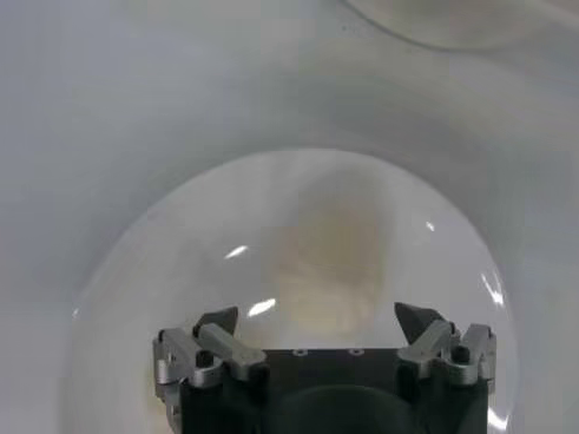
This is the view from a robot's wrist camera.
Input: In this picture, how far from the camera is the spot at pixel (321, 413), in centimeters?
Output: Close to 12.8 cm.
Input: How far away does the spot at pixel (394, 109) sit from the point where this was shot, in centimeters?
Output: 28.4 cm or so.
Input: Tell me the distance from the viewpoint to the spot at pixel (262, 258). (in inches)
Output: The depth is 10.3 in.
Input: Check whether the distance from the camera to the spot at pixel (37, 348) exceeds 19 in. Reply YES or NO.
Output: NO
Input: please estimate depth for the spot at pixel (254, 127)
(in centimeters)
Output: The camera is 26.6 cm from the spot at pixel (254, 127).
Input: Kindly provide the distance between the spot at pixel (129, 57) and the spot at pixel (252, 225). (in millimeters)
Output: Estimated: 133 mm.
